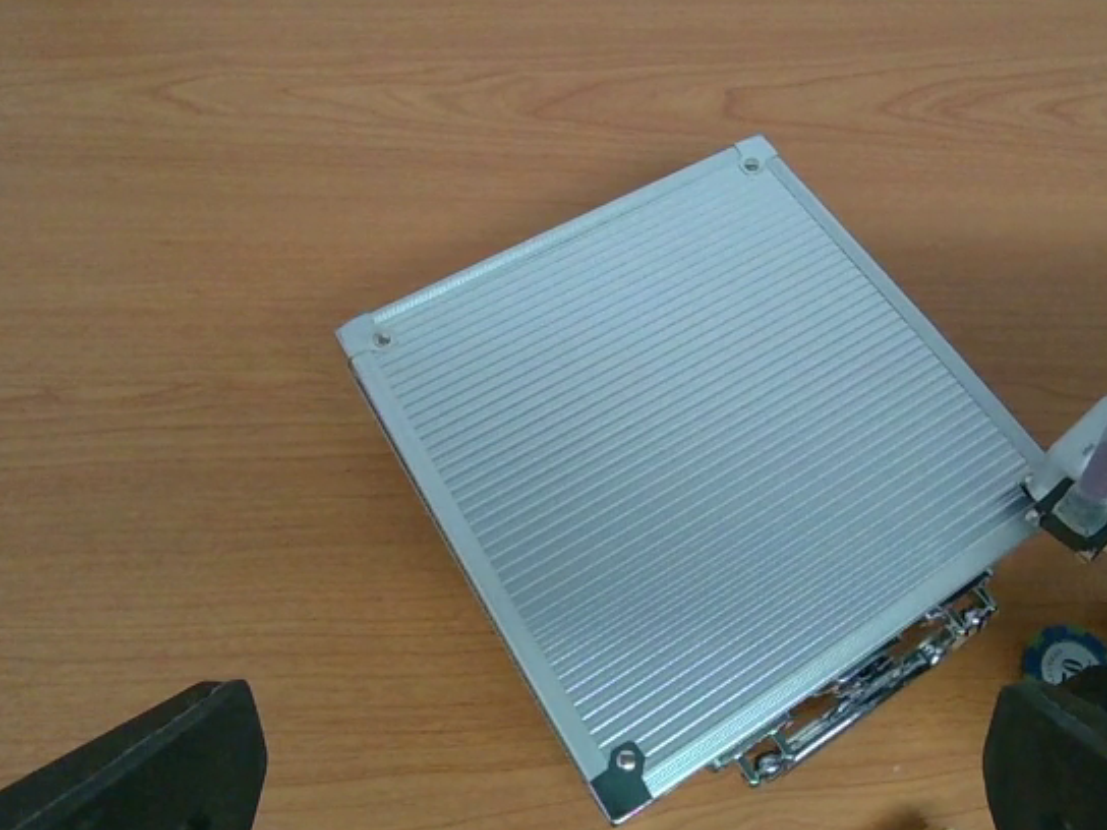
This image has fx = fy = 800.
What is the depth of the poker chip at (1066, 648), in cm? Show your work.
True size ≈ 3.1 cm
Endpoints: (1025, 668), (1095, 636)
Size in the image = √((1095 − 1025)² + (668 − 636)²) = 77 px
Distance = focal length × true size / size in the image = 800 × 3.1 / 77 = 32.2 cm
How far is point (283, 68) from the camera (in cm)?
43.6
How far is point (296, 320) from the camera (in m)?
0.375
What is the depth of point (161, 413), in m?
0.353
